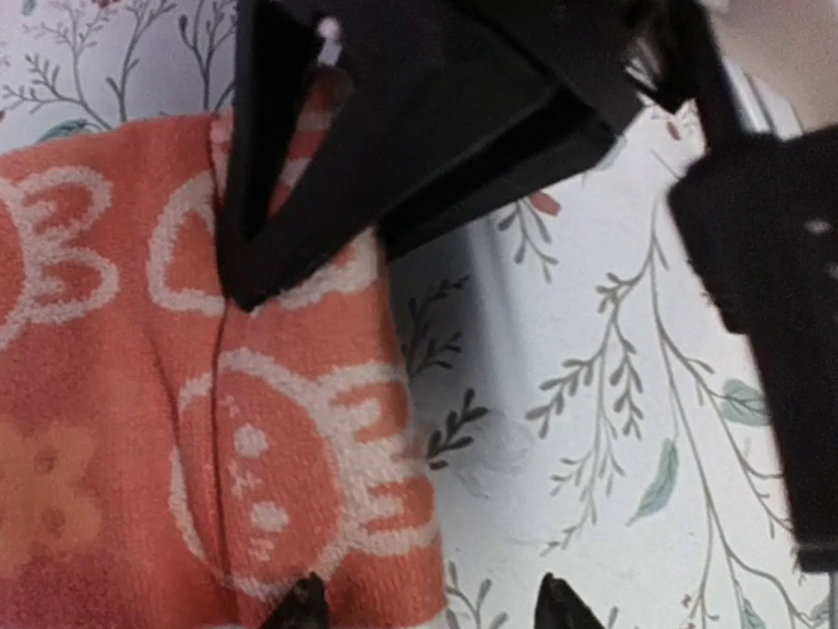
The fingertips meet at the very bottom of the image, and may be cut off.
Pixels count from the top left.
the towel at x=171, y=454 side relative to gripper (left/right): Left
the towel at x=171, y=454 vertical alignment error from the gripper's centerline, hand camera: Up 2 cm
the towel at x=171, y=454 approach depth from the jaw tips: 2 cm
